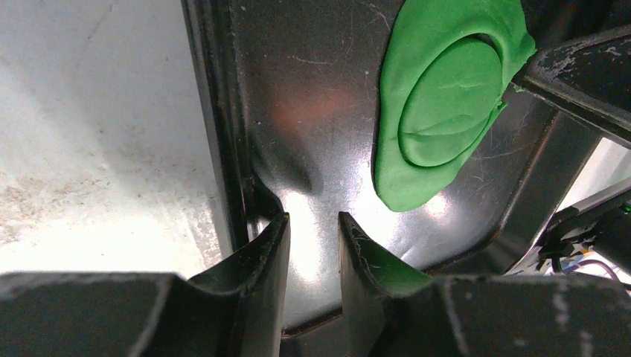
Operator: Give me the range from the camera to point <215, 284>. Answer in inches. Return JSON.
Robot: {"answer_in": 2.8}
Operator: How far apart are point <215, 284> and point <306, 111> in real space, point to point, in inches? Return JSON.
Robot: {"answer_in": 3.0}
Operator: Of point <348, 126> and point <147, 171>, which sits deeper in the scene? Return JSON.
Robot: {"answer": "point <348, 126>"}
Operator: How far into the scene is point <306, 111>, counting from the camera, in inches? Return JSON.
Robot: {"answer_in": 4.9}
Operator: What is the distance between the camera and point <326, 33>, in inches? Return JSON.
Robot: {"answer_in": 4.4}
